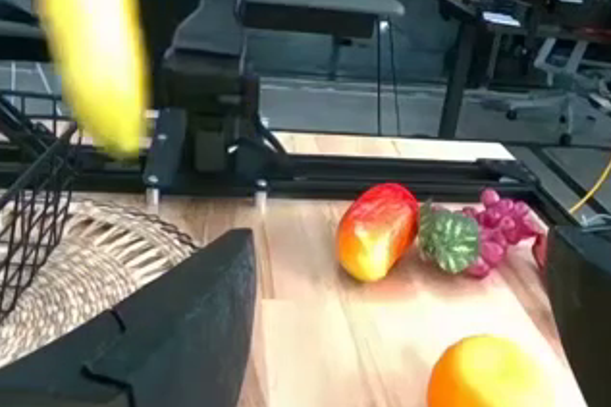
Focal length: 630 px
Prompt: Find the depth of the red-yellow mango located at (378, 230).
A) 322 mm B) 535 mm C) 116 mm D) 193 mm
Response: B

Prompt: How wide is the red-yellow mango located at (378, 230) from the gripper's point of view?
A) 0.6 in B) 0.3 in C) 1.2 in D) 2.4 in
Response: D

